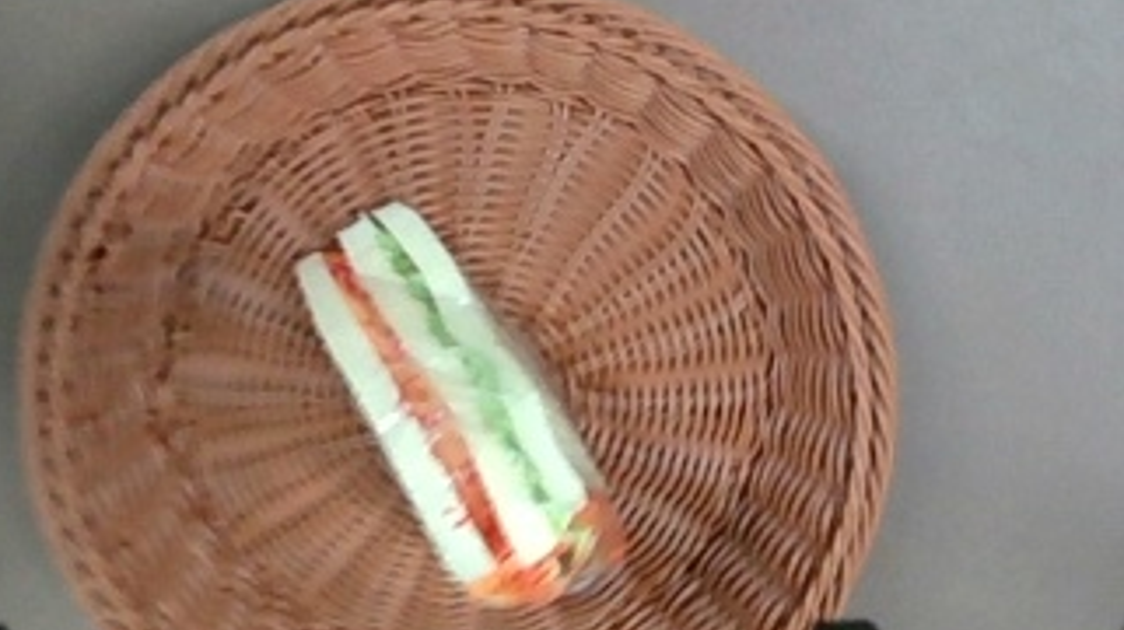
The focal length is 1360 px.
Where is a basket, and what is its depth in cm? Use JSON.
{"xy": [201, 218], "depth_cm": 48.3}
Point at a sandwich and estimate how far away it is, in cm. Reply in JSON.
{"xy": [456, 407], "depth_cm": 41.4}
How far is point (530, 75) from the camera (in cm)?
47.2
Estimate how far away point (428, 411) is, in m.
0.417
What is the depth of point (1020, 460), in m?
0.517
